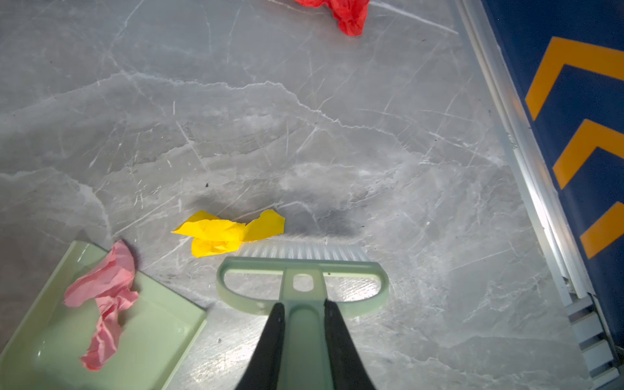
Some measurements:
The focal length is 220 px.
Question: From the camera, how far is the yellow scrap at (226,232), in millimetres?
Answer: Somewhere near 193mm.

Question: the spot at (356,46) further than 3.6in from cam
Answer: Yes.

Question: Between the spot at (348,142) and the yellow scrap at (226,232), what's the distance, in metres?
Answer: 0.14m or so.

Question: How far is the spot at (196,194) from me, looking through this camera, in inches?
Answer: 8in.

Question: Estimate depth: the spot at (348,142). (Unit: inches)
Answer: Approximately 8in.

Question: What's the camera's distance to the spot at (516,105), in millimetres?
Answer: I'd say 262mm.

